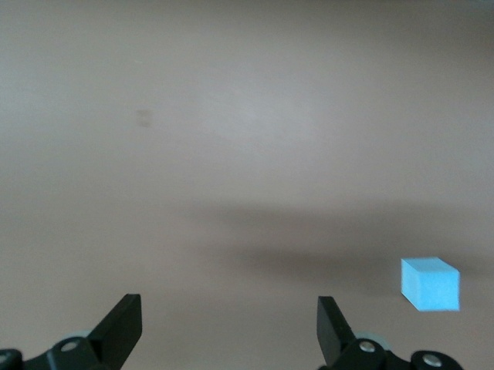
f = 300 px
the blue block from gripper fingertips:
436 millimeters
